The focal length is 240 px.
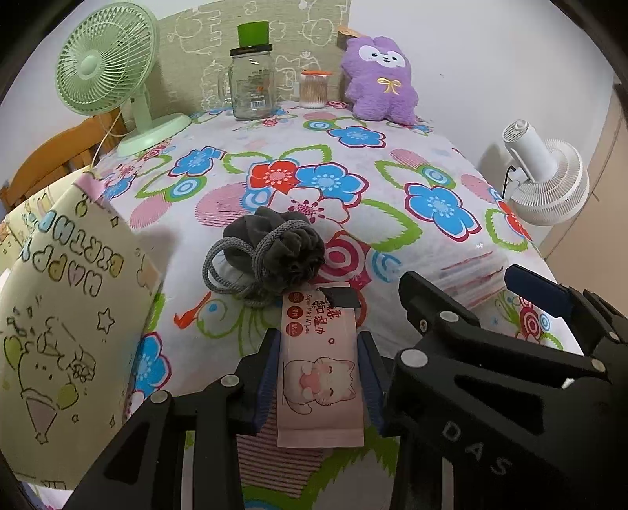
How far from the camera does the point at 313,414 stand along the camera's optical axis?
0.10m

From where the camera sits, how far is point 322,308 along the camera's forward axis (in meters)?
0.13

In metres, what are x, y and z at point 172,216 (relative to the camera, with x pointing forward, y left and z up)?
(0.190, 0.133, 0.053)

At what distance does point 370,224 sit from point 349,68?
1.201 ft

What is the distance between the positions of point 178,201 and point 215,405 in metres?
0.21

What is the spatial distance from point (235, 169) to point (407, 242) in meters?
0.19

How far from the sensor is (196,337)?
0.13m

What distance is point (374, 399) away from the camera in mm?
75

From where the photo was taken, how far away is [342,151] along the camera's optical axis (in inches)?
10.34

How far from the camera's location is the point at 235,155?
25.7 cm

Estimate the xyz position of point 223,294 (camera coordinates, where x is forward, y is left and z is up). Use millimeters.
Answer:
(144, 59, -13)

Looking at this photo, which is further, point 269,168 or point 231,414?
point 269,168

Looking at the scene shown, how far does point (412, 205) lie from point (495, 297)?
4.30 inches

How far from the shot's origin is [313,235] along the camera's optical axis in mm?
128

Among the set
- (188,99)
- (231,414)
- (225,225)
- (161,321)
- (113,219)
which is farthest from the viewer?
(188,99)

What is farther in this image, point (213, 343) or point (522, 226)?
point (522, 226)

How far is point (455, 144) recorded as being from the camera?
522mm

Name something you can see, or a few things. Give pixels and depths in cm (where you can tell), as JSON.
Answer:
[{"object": "grey bath pouf", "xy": [274, 251], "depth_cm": 11.8}, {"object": "yellow gift bag", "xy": [59, 325]}, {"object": "pink wipes pack", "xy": [319, 373], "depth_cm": 10.6}]
